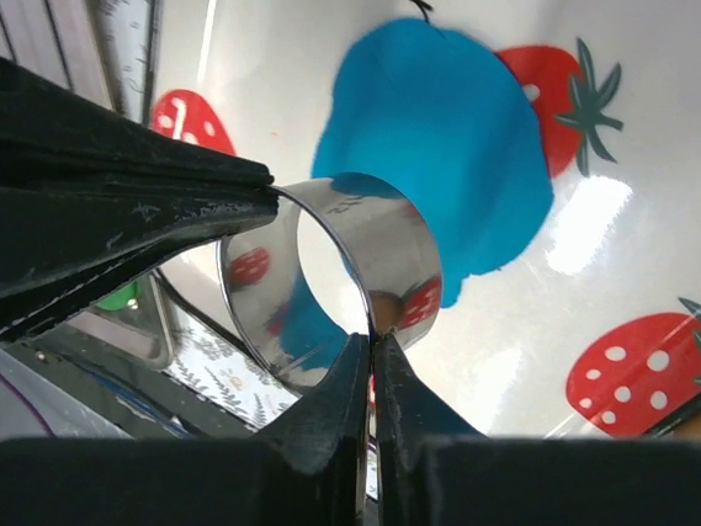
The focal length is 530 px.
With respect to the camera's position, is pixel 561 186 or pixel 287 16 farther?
pixel 287 16

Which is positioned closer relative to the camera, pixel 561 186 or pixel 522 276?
pixel 561 186

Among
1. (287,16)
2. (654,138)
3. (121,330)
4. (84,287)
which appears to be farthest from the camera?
(121,330)

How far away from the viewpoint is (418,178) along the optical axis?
215 mm

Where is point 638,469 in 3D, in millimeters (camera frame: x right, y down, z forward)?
(18, 13, 31)

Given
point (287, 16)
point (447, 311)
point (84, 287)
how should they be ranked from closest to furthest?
1. point (84, 287)
2. point (287, 16)
3. point (447, 311)

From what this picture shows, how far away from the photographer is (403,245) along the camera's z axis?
6.01 inches

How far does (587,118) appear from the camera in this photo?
0.17m

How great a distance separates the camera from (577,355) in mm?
216

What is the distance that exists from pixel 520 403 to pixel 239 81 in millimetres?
194

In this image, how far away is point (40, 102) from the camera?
10.1 cm

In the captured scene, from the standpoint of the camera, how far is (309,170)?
24.2 centimetres

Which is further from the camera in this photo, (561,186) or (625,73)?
(561,186)

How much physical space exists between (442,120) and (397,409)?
13.7cm

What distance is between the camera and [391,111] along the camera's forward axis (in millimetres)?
207

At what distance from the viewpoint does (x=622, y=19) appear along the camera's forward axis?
15.5cm

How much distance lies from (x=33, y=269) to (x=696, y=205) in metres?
0.18

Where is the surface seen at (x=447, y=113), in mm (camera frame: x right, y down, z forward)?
(36, -55, 196)

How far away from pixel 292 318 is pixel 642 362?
0.14 m

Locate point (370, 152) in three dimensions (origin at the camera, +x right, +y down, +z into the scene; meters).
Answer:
(0.008, -0.045, 0.221)

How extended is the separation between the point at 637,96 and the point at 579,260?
6.1 cm

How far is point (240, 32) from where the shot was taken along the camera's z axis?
0.23 meters
